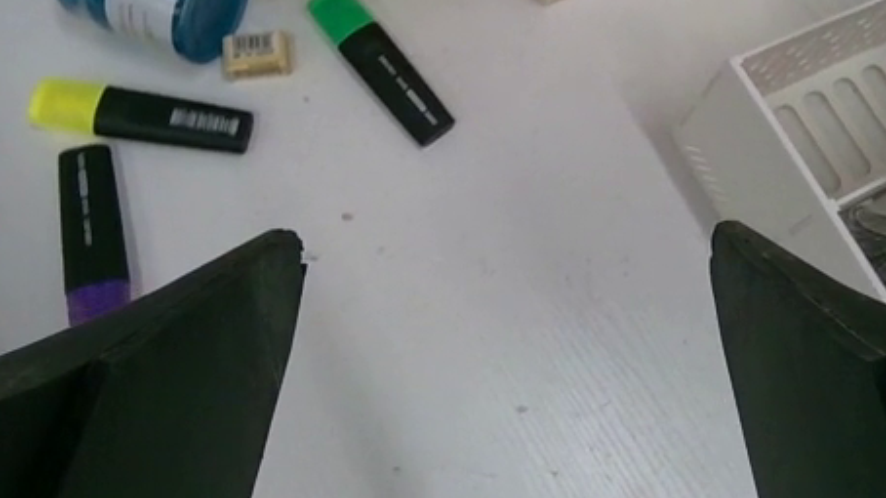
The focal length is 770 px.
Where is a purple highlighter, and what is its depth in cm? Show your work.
Location: (92, 237)
Opposite edges: (63, 236), (121, 232)
Span in the image = √((121 - 63)² + (236 - 232)²) = 58 px
Real span ≈ 2.6 cm
Depth = focal length × real span / span in the image = 770 × 2.6 / 58 = 34.5 cm
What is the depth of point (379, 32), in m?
0.421
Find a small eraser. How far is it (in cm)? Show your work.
Location: (248, 55)
Opposite edges: (222, 57), (292, 53)
Span in the image = √((292 - 222)² + (57 - 53)²) = 70 px
Real span ≈ 3.6 cm
Depth = focal length × real span / span in the image = 770 × 3.6 / 70 = 39.6 cm
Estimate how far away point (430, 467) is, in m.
0.353
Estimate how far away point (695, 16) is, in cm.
47.6
